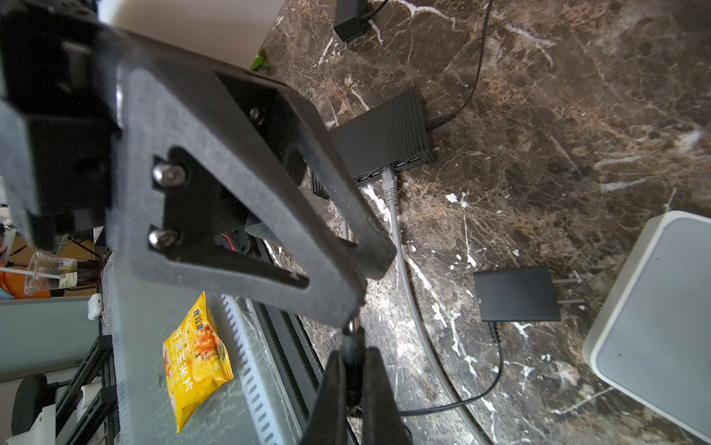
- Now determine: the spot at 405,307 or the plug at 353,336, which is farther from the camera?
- I'd go with the spot at 405,307.
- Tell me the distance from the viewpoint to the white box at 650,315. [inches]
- Roughly 5.7 in from the viewpoint.
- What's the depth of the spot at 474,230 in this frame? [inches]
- 8.6 in from the camera.
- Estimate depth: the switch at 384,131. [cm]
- 25.2 cm.
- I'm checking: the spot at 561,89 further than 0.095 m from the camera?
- yes
